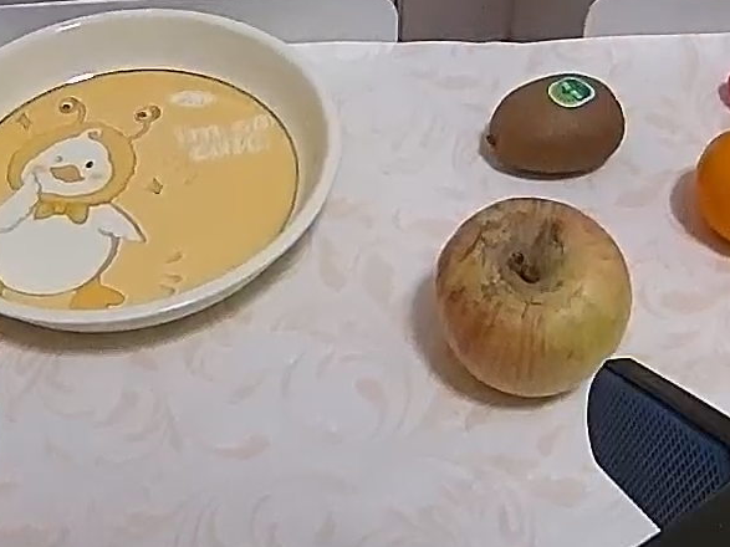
1. Would the gripper, opening to 10 centimetres, be too small for the kiwi? Answer yes or no.
No
2. I need the image direction: is the kiwi up or down from the large yellowish apple in this shot?
up
3. which direction does the kiwi have to move sideways to be centered in the pic?
left
